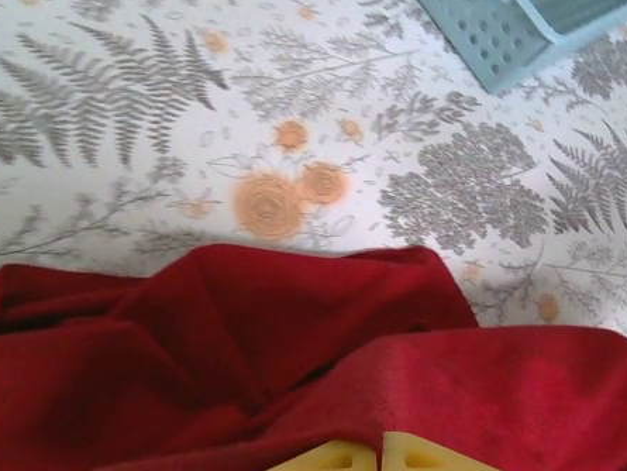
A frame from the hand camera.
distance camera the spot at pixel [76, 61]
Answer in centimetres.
Around 34.2 centimetres.
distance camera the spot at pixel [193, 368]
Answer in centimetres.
Around 27.8 centimetres.
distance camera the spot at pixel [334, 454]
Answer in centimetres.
Around 8.1 centimetres.
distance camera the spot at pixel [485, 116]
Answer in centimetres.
Around 43.3 centimetres.
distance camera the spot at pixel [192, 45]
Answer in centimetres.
Around 37.1 centimetres.
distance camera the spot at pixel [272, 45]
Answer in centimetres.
Around 39.2 centimetres.
